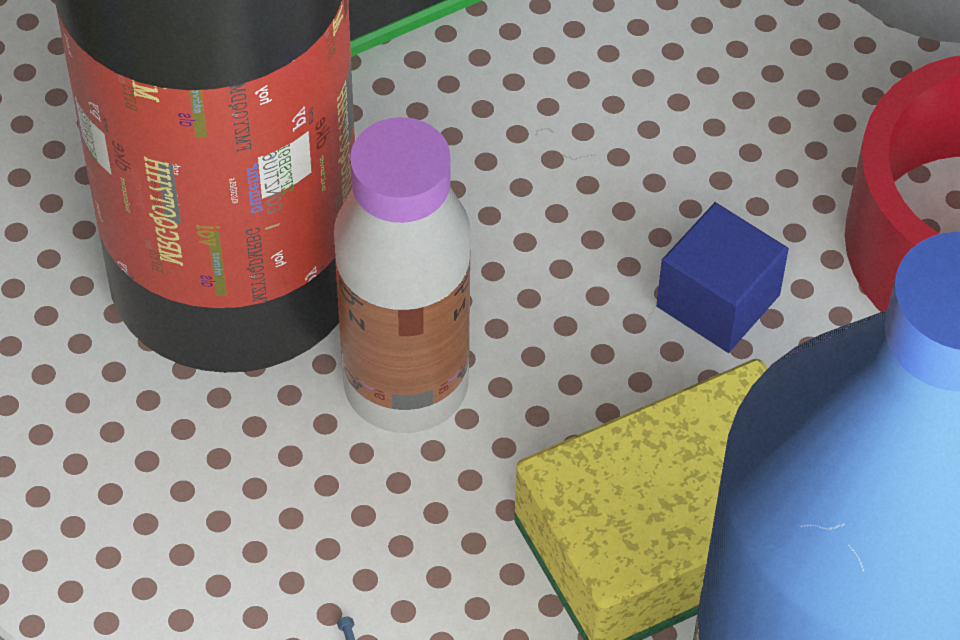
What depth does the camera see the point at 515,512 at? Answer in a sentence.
The camera sees the point at 515,512 at a depth of 88.1 centimetres.
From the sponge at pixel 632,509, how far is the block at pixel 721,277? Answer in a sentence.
distance from the sponge at pixel 632,509 to the block at pixel 721,277 is roughly 9.9 centimetres
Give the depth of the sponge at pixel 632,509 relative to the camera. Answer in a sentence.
The range from the camera to the sponge at pixel 632,509 is 84.5 centimetres.
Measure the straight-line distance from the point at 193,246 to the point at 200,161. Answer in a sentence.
The Euclidean distance from the point at 193,246 to the point at 200,161 measures 4.6 centimetres.
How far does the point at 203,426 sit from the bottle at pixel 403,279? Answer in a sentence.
In the real scene, the bottle at pixel 403,279 and the point at 203,426 are separated by 11.3 centimetres, point to point.
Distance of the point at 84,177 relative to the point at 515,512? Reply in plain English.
Straight-line distance, the point at 515,512 to the point at 84,177: 20.6 centimetres.
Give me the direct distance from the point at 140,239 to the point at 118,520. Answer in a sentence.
A straight line from the point at 140,239 to the point at 118,520 would be 9.5 centimetres long.
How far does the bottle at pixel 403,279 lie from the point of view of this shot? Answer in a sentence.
In this image, the depth of the bottle at pixel 403,279 is roughly 82.8 centimetres.
